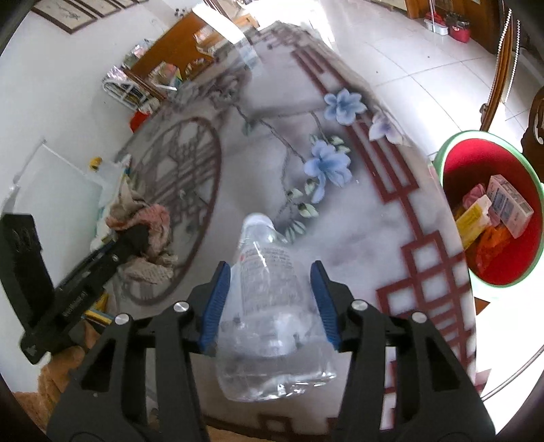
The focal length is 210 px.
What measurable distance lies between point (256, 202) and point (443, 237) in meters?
0.209

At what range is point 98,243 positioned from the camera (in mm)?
437

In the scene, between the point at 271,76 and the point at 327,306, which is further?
the point at 271,76

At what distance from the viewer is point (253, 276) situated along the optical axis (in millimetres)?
107

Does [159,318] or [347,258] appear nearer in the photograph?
[159,318]

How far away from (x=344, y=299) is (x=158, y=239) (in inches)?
6.17

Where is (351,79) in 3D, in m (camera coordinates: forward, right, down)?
(0.239, 0.116, -0.192)

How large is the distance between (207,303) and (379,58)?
176.7 cm

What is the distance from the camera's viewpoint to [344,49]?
4.178 ft

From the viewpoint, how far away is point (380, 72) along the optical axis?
3.421 ft

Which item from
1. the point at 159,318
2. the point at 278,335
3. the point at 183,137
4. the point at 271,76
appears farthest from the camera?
the point at 183,137

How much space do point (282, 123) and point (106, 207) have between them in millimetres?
609

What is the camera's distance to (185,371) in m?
0.044

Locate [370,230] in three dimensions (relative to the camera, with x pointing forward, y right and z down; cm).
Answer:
(17.8, 9.3, 1.6)

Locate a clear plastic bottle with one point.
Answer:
[269,289]

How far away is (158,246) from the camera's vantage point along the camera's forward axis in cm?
16.6

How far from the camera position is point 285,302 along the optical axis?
9.6 centimetres

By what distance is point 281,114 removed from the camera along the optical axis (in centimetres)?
28.0
